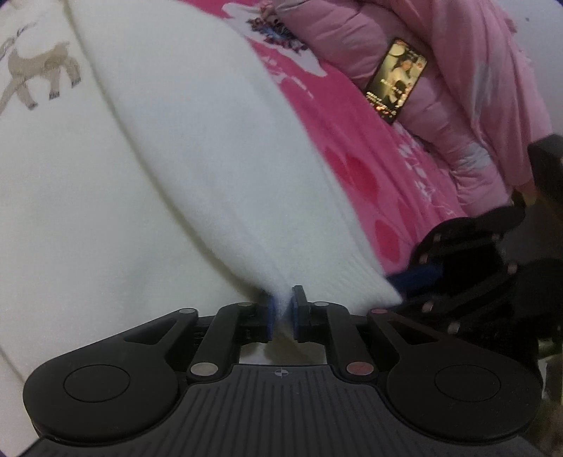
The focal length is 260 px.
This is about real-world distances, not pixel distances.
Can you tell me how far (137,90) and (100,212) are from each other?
0.089 meters

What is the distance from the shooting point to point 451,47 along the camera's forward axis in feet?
0.964

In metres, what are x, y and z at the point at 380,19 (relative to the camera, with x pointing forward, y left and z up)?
(0.315, -0.163, 0.358)

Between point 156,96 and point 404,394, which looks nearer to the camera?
point 404,394

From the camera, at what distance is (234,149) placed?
0.162 m

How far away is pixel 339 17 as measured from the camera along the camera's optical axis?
317mm

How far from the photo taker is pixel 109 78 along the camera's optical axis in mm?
134

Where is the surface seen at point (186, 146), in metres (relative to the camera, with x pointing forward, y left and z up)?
(0.144, 0.058, 0.050)

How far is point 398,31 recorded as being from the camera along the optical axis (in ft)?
1.070

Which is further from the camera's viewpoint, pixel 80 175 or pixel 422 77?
pixel 422 77

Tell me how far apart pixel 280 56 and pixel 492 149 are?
0.471m

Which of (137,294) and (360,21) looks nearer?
(137,294)

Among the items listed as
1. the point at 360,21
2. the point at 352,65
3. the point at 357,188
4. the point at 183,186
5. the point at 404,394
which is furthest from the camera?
the point at 352,65

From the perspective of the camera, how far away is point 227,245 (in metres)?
0.137

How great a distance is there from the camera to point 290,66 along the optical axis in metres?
0.304

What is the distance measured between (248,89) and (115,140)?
0.366 ft

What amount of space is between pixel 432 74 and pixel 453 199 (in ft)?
0.812

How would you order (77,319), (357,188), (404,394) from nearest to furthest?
1. (404,394)
2. (77,319)
3. (357,188)

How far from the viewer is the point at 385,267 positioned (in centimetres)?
24.3

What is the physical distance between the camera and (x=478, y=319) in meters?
0.114

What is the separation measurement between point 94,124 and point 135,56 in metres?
0.074

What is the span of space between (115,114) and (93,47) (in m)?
0.098

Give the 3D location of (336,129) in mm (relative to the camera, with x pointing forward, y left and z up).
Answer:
(278, -58, 115)
